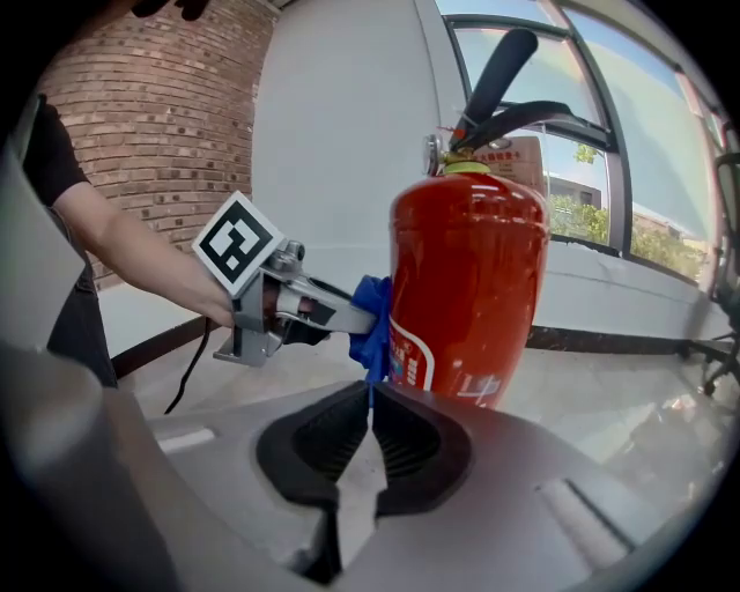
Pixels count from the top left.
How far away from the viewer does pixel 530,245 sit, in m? Maybe 0.076 m.
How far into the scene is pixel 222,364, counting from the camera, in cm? Around 47.4 cm.
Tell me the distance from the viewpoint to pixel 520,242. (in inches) Roughly 3.0 in from the viewpoint.
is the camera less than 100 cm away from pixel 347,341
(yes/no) yes
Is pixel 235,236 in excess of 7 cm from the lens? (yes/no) yes
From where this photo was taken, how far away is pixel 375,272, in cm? Roughly 69.4 cm.
